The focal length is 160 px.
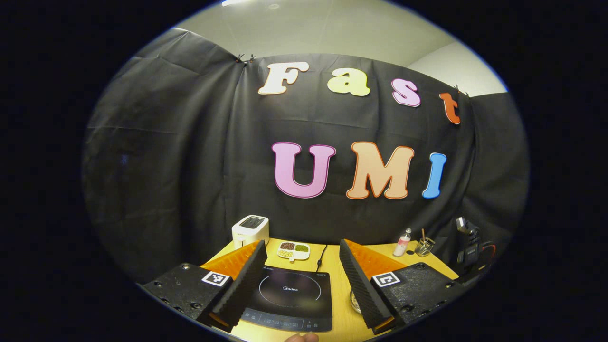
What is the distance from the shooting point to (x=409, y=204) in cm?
68.1

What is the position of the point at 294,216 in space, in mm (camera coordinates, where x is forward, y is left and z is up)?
(764, 49, -251)

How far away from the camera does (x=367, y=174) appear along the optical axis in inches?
26.76

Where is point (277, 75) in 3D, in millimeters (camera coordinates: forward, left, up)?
(733, 164, 678)

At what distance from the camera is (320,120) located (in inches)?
27.60

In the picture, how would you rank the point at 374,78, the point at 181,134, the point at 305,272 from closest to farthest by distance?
the point at 305,272 < the point at 181,134 < the point at 374,78

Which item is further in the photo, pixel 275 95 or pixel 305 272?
pixel 275 95

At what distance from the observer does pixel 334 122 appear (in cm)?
69.1

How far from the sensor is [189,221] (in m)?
0.578

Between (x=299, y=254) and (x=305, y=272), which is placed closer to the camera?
(x=305, y=272)

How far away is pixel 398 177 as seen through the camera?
66.4cm

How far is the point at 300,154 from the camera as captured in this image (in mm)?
729

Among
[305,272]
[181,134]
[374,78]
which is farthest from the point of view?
[374,78]

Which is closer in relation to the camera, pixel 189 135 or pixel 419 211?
pixel 189 135

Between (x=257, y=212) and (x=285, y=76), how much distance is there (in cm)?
91.5

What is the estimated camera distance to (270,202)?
30.53 inches

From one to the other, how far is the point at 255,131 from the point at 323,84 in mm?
471

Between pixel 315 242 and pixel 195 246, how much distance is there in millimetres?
681

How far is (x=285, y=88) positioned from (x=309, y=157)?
18.85 inches

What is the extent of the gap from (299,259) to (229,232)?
48.8cm

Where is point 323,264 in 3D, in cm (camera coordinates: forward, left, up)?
(57.6, -8.9, -46.7)

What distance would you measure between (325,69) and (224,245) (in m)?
1.354

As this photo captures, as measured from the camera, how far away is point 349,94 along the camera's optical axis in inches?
26.15
